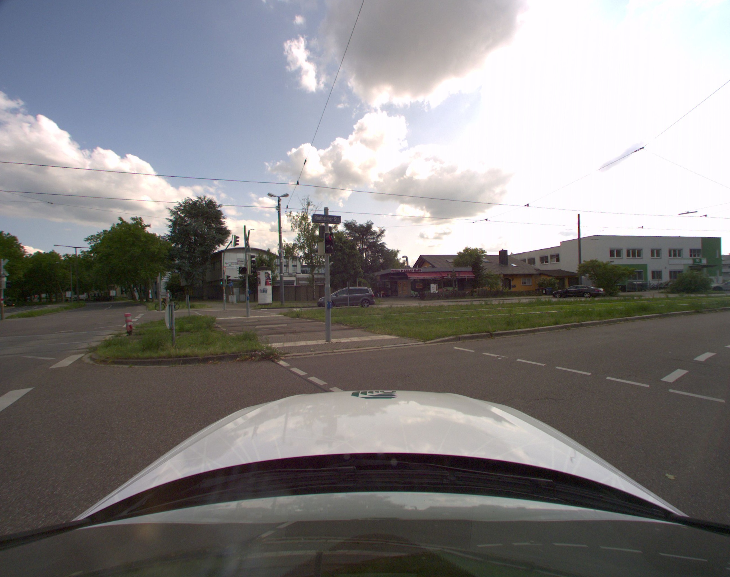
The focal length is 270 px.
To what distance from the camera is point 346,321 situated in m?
12.2

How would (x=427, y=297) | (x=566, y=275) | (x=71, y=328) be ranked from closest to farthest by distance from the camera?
(x=71, y=328), (x=427, y=297), (x=566, y=275)

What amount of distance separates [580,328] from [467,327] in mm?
3476

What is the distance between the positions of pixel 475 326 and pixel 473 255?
1274 inches

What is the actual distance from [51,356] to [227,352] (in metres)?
5.06

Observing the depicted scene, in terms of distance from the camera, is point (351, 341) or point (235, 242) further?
point (235, 242)

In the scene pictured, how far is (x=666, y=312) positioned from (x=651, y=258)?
51.5 metres

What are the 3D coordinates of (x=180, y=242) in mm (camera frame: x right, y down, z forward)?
(-30706, -7046, 44222)

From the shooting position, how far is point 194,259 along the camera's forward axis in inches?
1747

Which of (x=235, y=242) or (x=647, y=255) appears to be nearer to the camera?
(x=235, y=242)

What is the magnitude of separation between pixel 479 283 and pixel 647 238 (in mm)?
34393

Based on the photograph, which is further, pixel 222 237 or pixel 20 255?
pixel 20 255

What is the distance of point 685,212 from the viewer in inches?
1066

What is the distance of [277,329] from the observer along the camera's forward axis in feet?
34.9

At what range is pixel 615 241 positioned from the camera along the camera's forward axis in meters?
45.6

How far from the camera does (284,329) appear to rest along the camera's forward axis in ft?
34.0

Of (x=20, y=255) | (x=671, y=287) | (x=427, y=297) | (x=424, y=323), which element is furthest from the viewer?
(x=20, y=255)

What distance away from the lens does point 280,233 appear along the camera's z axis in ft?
86.2

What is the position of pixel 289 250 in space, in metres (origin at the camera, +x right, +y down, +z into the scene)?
(-9.97, -4.43, 33.90)

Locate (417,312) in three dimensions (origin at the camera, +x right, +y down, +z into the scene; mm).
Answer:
(2819, 1480, 16340)

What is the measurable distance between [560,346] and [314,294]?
3269cm

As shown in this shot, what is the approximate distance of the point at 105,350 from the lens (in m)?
6.73

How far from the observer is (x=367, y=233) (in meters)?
63.1
